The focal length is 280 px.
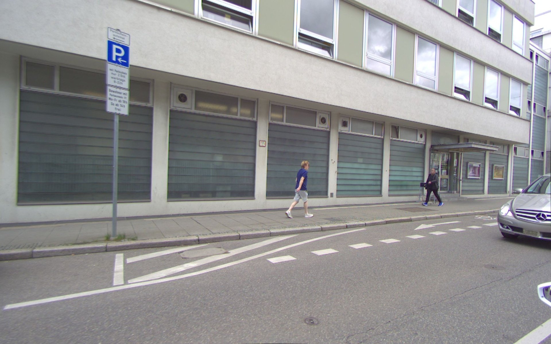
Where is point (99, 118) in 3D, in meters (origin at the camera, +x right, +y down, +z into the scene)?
(-4.76, -1.42, 7.56)

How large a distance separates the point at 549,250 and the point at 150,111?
33.2ft

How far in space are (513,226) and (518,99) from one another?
17.8 meters

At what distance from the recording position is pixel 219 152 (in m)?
9.34

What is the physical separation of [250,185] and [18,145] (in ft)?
20.7

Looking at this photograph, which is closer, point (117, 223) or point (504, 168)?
point (117, 223)

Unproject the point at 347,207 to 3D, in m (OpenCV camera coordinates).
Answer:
(2.66, 1.22, 10.73)

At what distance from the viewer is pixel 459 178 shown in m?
17.3

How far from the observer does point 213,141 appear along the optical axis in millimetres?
9213

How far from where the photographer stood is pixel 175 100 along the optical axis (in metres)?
8.55

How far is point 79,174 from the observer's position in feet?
24.3

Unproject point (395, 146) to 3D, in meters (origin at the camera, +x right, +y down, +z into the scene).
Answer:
(5.94, -1.31, 14.17)

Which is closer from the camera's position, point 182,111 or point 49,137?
point 49,137

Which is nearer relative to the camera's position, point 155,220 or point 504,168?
point 155,220

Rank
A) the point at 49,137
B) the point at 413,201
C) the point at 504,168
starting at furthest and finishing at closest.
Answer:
the point at 504,168, the point at 413,201, the point at 49,137

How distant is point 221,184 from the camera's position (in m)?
9.47

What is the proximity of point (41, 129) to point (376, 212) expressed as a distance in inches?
392

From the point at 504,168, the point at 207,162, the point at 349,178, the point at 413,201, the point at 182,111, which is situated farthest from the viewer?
the point at 504,168

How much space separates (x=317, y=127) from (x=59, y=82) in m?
8.28

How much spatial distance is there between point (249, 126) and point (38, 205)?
6.16 metres

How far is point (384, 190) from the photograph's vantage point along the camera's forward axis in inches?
536

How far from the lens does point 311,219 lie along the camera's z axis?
27.0ft

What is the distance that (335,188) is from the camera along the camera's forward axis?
1206 centimetres
